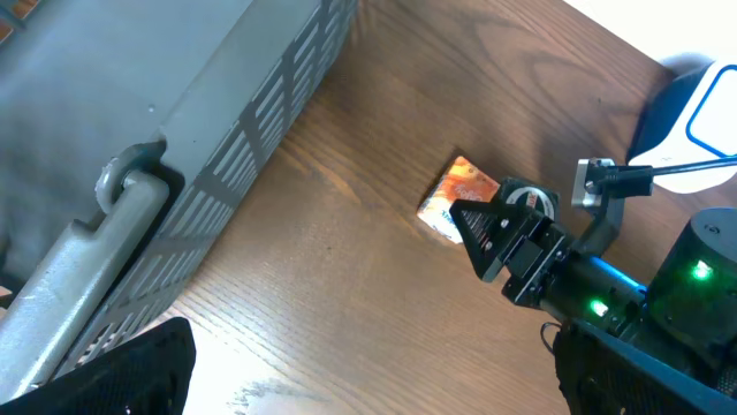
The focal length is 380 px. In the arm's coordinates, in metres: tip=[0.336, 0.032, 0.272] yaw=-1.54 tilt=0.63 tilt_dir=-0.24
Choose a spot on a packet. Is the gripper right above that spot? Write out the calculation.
Packet: pixel (457, 190)
Going straight down, the gripper lands at: (315, 285)
Offset right in the image ≈ 0.135 m
Offset up in the image ≈ 0.094 m
Image right, in the arm's axes = (cos(yaw), sin(yaw)) = (cos(-1.54), sin(-1.54)) = (0.031, -1.000)
Image up, in the arm's axes = (-sin(yaw), cos(yaw)) = (1.000, 0.031)
Move = offset right * image right + offset up * image up = 0.135 * (0.031, -1.000) + 0.094 * (1.000, 0.031) = (0.098, -0.132) m
Target = tip + move = (0.336, 0.032) + (0.098, -0.132) = (0.434, -0.100) m
Distance to move = sqrt(0.098^2 + (-0.132)^2) = 0.164 m
Lined up (within 0.02 m)? 0.164 >= 0.02, so no
